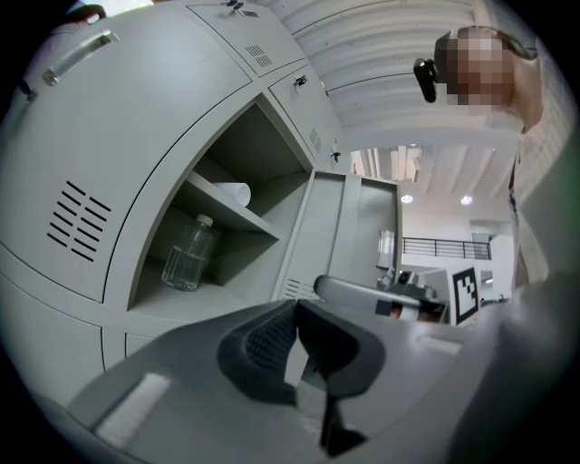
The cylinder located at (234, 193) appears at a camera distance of 26 cm.
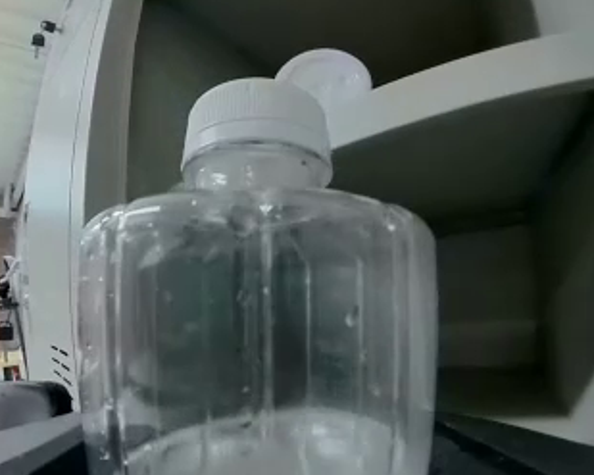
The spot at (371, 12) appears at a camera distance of 29 cm.
